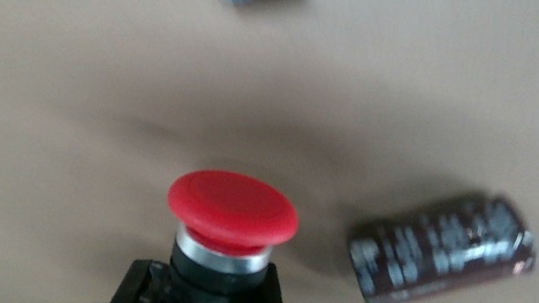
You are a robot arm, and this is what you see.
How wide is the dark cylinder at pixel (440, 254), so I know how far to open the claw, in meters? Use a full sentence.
The width across the dark cylinder at pixel (440, 254) works out to 0.032 m.
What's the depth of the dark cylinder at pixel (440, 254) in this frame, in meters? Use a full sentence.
From where the picture was taken, the dark cylinder at pixel (440, 254) is about 0.158 m away.
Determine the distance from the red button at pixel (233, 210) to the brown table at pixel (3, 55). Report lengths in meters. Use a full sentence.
The vector from the red button at pixel (233, 210) to the brown table at pixel (3, 55) has a length of 0.128 m.
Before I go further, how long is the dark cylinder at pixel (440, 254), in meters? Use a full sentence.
The physical length of the dark cylinder at pixel (440, 254) comes to roughly 0.061 m.
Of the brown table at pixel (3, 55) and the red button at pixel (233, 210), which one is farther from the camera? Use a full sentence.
Between the red button at pixel (233, 210) and the brown table at pixel (3, 55), the object deeper in the scene is the brown table.
